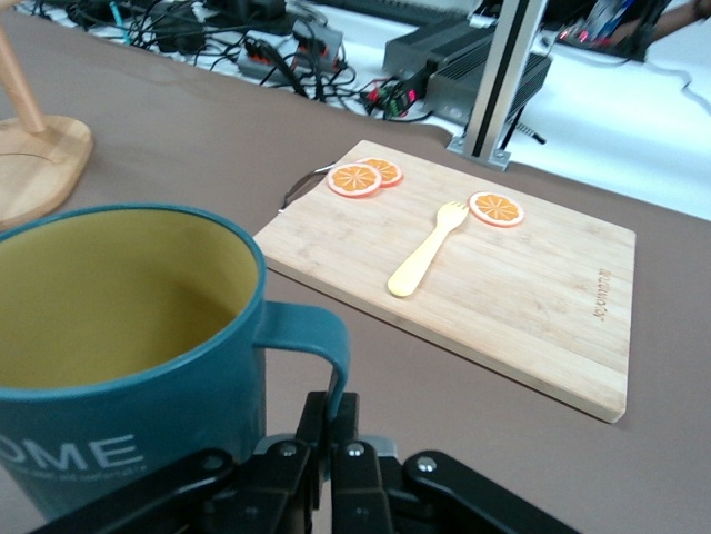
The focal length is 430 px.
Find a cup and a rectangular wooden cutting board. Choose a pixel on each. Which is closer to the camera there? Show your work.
Cup: at (139, 323), depth ~ 15.5 cm
Rectangular wooden cutting board: at (529, 299), depth ~ 37.2 cm
Compare the depths: 15.5 < 37.2
Answer: cup
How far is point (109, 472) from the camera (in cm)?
9.8
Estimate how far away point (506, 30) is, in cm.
45.2
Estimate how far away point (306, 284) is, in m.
0.379
